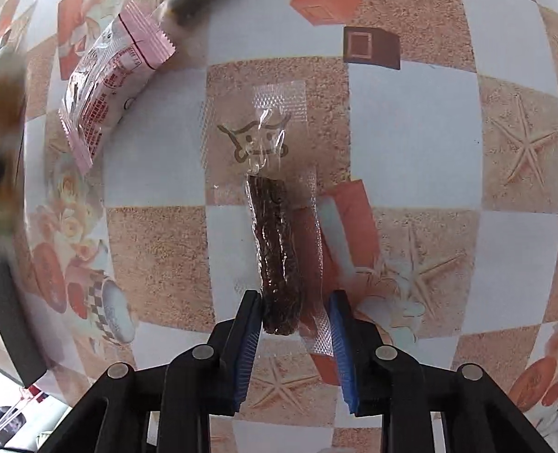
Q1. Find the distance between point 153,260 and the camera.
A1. The depth is 13.4 centimeters.

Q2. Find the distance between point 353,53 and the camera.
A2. The depth is 10.0 centimeters.

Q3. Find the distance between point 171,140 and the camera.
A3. The depth is 12.0 centimeters.

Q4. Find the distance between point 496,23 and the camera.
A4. The depth is 8.1 centimeters.

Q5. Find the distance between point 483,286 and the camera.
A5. The depth is 11.0 centimeters.

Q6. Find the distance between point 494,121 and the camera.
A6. The depth is 9.4 centimeters.

